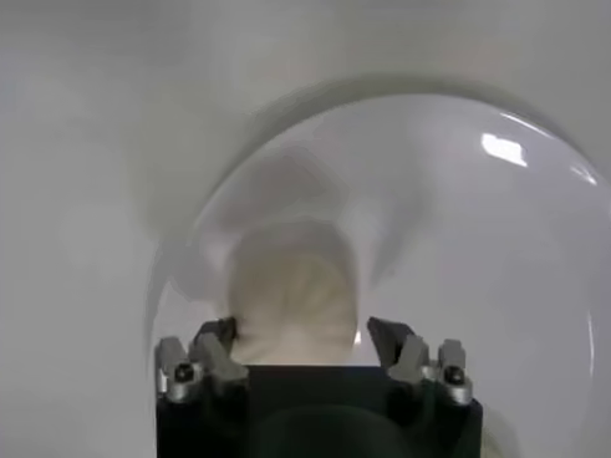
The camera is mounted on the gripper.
> How far from the camera would you say the spot at pixel (536, 191) is?
A: 18.3 cm
B: 12.8 cm
C: 26.3 cm
D: 37.8 cm
C
> Can you tell how far the spot at pixel (398, 244) is from the camera?
A: 79.3 cm
B: 26.1 cm
C: 15.0 cm
D: 45.5 cm
B
> What's the distance from my viewpoint to the spot at pixel (378, 228)?
A: 25.8 cm
B: 40.6 cm
C: 16.4 cm
A
> How far is the spot at pixel (354, 428) from me, looking through this camera?
A: 6.5 cm
B: 12.5 cm
B
> depth from camera for the spot at pixel (335, 153)
A: 35.0 cm
B: 11.9 cm
C: 17.0 cm
D: 24.4 cm
D
> Would you say the spot at pixel (487, 29) sits under 36 cm away from the camera?
A: Yes
B: No
A
